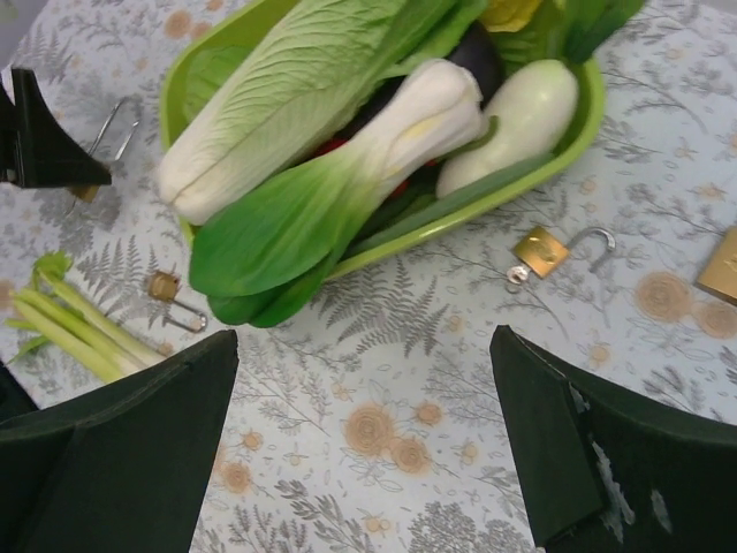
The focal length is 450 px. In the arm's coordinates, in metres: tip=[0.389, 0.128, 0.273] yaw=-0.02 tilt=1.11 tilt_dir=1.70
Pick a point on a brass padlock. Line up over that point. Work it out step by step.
Brass padlock: at (717, 279)
Spot straight below the gripper: (453, 365)
Error right in the picture ≈ 0.199 m
Error up in the picture ≈ 0.060 m
Picture right, in the arm's axes = (cos(yaw), sin(yaw)) = (cos(-0.02), sin(-0.02)) = (1.000, -0.020)
Picture up, in the arm's axes = (-sin(yaw), cos(yaw)) = (0.020, 1.000)
Move = error right * picture right + error up * picture up = 0.199 * (1.000, -0.020) + 0.060 * (0.020, 1.000) = (0.200, 0.056) m
Goal = tip + move = (0.389, 0.128) + (0.200, 0.056) = (0.589, 0.184) m
Distance to move = sqrt(0.200^2 + 0.056^2) = 0.208 m
Lined up to begin with (within 0.02 m)? 0.208 >= 0.02, so no
